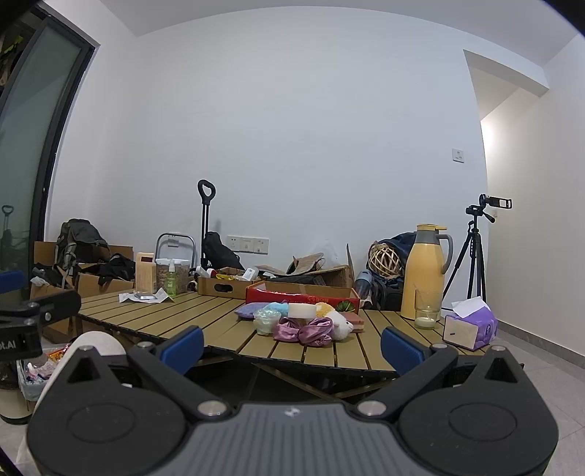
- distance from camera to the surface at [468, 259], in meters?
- 1.43m
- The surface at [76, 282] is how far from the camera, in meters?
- 1.05m
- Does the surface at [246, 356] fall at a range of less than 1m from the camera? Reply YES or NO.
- YES
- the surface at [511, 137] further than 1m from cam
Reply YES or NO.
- YES
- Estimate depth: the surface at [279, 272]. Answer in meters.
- 1.15m
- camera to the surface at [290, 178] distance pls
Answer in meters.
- 1.55m
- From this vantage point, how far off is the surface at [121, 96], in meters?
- 1.65m
